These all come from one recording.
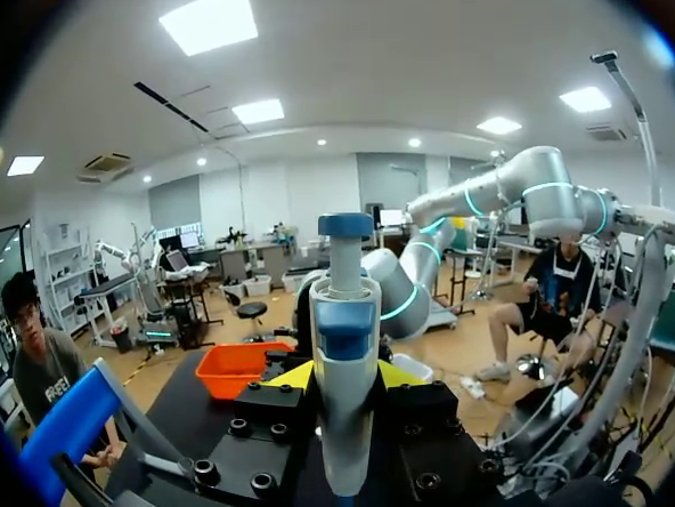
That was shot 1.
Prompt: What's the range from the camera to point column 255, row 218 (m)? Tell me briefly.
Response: About 4.99 metres from the camera.

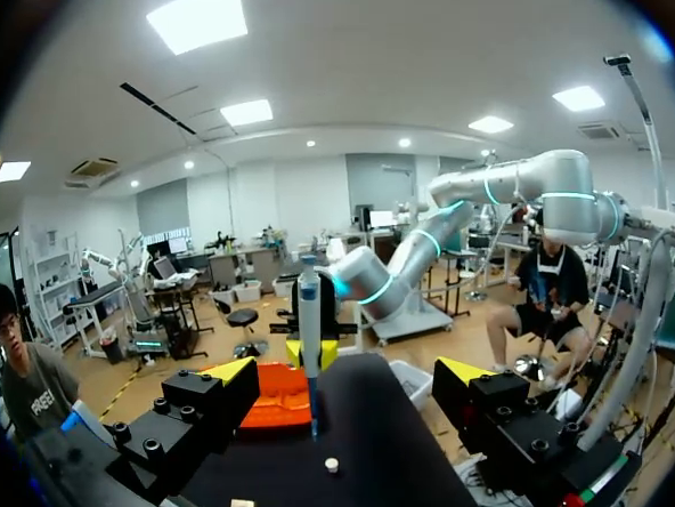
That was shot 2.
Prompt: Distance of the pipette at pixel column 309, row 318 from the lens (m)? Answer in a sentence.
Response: It's roughly 0.26 metres from the lens.

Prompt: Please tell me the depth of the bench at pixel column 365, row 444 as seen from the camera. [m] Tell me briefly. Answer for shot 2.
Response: Around 0.37 metres.

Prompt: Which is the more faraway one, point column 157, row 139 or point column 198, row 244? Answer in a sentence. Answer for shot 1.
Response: That's point column 198, row 244.

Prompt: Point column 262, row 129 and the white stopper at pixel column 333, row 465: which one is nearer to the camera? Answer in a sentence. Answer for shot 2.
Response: I'd say the white stopper at pixel column 333, row 465.

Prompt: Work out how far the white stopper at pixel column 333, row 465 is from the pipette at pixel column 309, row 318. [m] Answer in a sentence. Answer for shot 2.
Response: They're about 0.30 metres apart.

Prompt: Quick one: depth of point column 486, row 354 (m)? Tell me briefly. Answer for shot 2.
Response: 1.65 metres, roughly.

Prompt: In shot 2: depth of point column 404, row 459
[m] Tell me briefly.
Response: Roughly 0.32 metres.

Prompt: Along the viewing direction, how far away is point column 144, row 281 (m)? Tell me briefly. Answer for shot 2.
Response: Roughly 2.24 metres from the viewpoint.

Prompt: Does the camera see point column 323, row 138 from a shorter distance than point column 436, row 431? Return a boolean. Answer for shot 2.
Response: false

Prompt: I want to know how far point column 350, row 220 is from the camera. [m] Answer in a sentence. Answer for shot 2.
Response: Its depth is about 5.33 metres.

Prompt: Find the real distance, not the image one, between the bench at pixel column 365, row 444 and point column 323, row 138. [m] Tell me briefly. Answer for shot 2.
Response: About 4.24 metres, straight-line.

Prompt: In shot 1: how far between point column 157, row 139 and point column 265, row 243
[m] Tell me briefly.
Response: Just about 2.57 metres.

